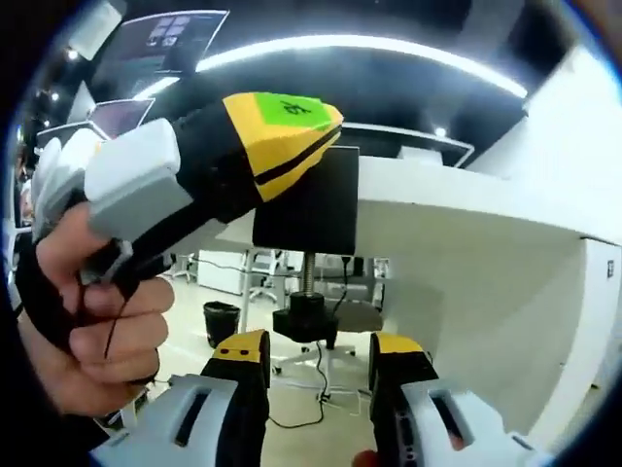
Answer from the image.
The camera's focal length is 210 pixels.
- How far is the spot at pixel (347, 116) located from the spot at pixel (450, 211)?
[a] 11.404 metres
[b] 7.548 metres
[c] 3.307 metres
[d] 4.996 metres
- c
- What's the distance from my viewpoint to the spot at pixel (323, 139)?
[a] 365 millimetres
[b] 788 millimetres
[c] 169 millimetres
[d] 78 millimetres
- d
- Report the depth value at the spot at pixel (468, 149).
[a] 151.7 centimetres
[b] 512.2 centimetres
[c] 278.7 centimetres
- c
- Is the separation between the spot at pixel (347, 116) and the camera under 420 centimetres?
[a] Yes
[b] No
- a
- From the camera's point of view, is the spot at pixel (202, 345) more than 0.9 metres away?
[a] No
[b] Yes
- b
